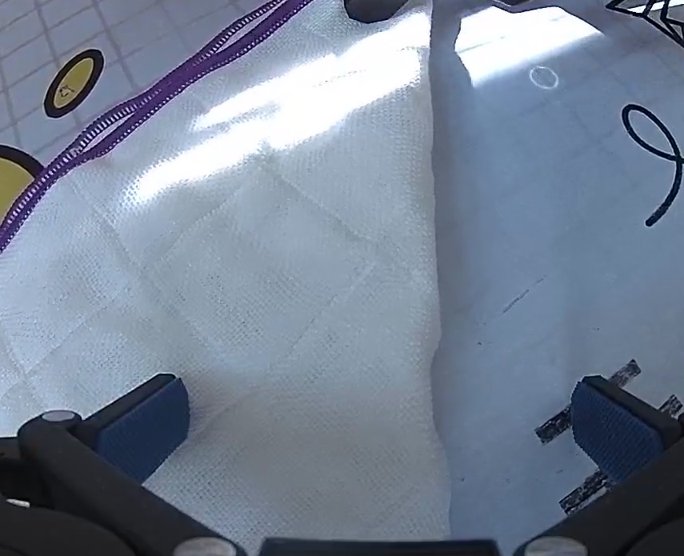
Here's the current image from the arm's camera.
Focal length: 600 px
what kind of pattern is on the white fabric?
it has a quilted-looking diamond pattern of faint crossing lines.
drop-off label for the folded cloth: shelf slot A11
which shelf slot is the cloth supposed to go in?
it should go in shelf slot A11.
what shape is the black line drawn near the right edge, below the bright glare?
a curly loop
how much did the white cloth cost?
can't tell from the photo
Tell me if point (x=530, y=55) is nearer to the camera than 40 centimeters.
yes
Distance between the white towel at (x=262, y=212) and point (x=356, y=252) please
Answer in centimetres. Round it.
3 centimeters
